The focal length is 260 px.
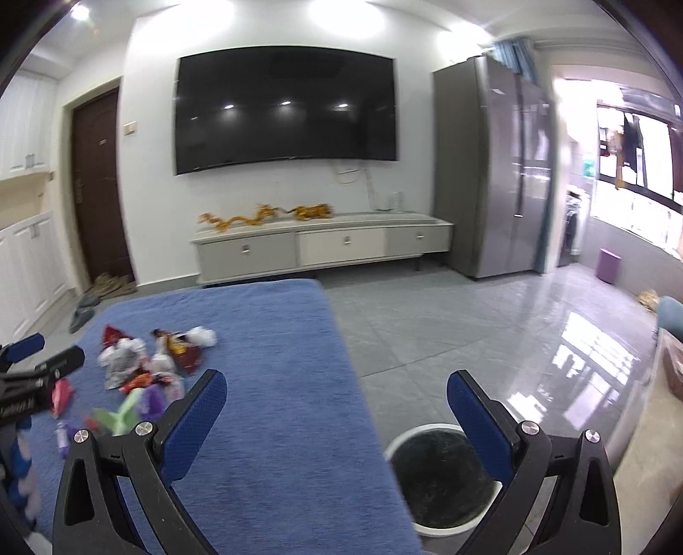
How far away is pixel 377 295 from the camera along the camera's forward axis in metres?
1.597

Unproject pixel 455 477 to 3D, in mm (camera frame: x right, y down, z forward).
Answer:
(276, 420, 462)

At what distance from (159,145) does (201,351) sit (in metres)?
1.701

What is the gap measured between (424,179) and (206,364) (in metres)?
2.157

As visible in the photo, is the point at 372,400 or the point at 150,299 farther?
the point at 372,400

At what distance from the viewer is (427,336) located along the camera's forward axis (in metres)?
1.213

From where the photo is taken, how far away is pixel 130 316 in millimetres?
470

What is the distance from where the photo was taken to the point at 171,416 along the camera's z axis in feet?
0.226

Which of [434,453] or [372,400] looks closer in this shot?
[434,453]

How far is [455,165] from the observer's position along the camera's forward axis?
66.49 inches

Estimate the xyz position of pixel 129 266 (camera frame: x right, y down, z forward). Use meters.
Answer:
(-1.989, -0.298, 1.934)

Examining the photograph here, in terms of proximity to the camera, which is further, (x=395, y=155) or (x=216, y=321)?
(x=395, y=155)

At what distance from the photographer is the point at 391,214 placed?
1929 millimetres

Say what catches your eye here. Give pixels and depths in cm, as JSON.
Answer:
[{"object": "grey fridge", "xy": [495, 171], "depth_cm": 141.3}, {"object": "white-rimmed bin", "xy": [440, 474], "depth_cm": 49.1}, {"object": "large TV", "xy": [286, 107], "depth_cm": 136.2}, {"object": "TV cabinet", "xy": [320, 252], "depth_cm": 166.4}]

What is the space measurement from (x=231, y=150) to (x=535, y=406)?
6.877 feet

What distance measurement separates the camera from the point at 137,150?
3.880 feet

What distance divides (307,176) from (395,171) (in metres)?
0.706

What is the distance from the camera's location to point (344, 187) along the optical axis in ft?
5.894
